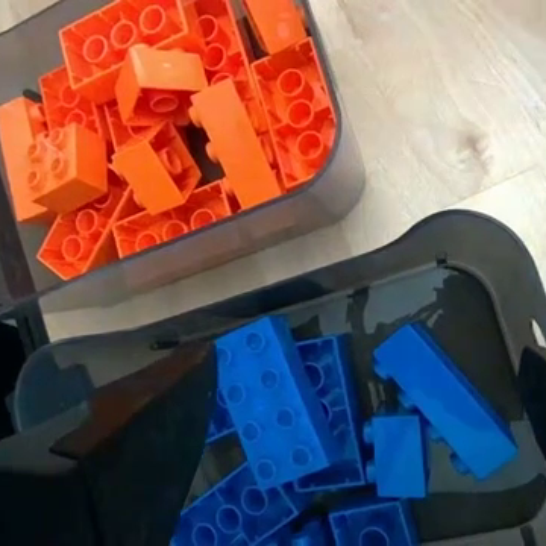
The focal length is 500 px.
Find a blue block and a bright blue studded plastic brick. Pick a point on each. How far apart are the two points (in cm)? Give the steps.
Blue block: pixel (411, 363), depth ≈ 19.8 cm
Bright blue studded plastic brick: pixel (398, 472), depth ≈ 19.8 cm
Difference across the image ≈ 4.5 cm
Depth difference = 19.8 − 19.8 = 0.0 cm
Straight-line distance = √(difference across the image² + depth difference²) = √(4.5² + 0.0²) = 4.5 cm
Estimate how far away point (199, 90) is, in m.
0.215
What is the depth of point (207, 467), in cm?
25.5
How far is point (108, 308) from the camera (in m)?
0.277
